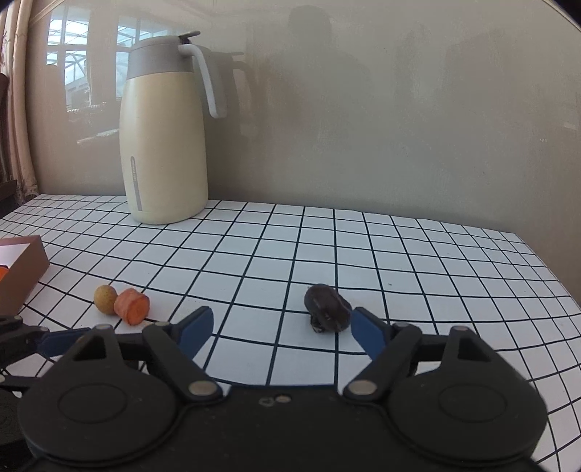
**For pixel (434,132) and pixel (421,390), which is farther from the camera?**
pixel (434,132)

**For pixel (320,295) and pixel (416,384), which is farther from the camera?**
pixel (320,295)

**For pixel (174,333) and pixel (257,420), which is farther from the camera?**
pixel (174,333)

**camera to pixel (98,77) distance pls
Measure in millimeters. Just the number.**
380

